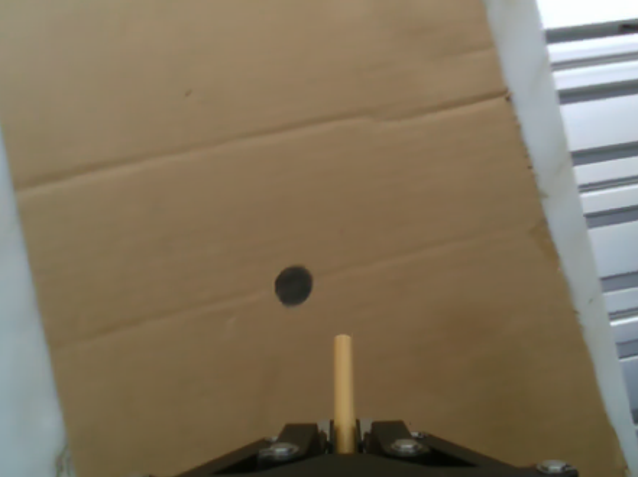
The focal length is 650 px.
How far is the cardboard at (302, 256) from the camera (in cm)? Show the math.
Physical size: about 29.6 cm
Edges: (29, 256), (556, 256)
Size in pixels = 556 - 29 = 527 px
Depth = focal length * physical size / size in pixels = 650 * 29.6 / 527 = 36.5 cm
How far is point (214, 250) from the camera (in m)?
0.36
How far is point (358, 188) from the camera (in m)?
0.38
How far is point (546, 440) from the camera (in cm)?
37.1
